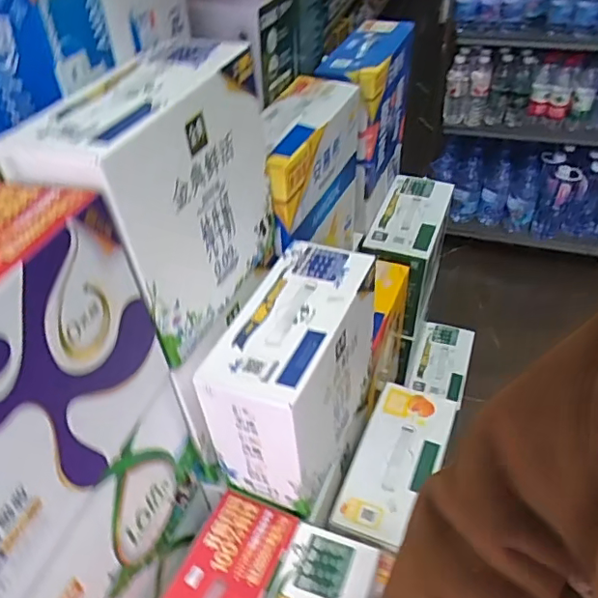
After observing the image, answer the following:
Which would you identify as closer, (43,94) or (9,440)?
(9,440)

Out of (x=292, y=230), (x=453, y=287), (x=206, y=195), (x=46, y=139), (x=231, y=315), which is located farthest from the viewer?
(x=453, y=287)

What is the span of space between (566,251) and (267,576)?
1.705 m

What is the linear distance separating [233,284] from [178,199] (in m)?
0.158

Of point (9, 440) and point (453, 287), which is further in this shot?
point (453, 287)

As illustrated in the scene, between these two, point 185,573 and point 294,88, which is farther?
point 294,88

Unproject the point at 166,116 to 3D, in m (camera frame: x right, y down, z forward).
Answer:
(-0.115, -0.157, 0.492)

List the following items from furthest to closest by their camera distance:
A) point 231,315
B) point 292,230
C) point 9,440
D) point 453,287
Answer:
point 453,287 → point 292,230 → point 231,315 → point 9,440

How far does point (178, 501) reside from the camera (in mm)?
648

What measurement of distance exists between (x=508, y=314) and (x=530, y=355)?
0.162 meters

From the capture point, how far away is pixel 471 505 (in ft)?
1.336

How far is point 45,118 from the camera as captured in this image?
506 millimetres

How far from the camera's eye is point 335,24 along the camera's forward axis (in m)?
2.688

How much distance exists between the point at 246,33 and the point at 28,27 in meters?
0.341

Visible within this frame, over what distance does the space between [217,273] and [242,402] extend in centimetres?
15.0

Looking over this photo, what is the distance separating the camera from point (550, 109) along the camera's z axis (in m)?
1.739

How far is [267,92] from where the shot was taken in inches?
32.54

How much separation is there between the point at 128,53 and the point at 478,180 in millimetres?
1567

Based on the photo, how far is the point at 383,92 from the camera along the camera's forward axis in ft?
3.122

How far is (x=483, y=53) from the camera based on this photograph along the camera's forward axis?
5.515ft

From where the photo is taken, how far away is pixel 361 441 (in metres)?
0.805

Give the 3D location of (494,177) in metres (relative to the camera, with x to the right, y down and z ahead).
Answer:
(0.656, -0.406, 1.914)

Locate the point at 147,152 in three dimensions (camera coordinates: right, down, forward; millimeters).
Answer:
(-128, -123, 476)
